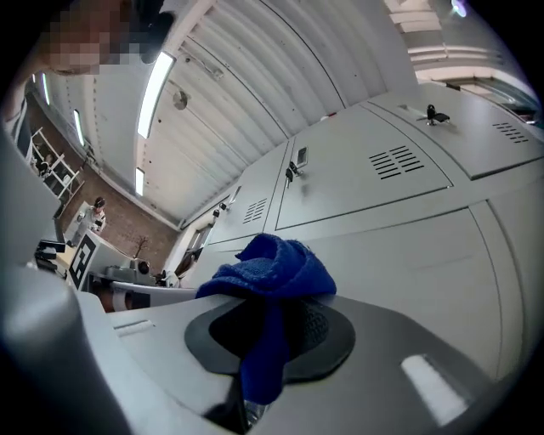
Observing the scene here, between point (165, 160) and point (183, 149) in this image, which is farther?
point (165, 160)

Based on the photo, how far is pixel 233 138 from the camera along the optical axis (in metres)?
1.520

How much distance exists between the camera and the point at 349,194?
0.162 metres

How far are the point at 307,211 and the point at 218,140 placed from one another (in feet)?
6.283

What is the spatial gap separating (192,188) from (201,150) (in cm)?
105.5

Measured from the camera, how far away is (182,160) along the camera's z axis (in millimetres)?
1897

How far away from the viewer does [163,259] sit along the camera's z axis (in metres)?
3.375

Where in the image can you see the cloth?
(273, 267)

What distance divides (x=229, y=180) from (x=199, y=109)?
120.4 centimetres

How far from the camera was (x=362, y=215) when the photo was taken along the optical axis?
0.443ft

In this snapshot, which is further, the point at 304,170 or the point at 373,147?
the point at 304,170

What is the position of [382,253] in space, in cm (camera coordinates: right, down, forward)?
(10.8, 3.4, 9.9)

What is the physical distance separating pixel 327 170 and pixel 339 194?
7.4 centimetres

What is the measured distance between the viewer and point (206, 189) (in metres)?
2.433

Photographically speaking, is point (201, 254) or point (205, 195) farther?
point (205, 195)

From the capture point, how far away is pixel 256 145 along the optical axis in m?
1.558

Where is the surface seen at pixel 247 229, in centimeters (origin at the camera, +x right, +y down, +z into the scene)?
(-5.3, 2.6, 28.4)

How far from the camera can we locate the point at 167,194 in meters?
2.780
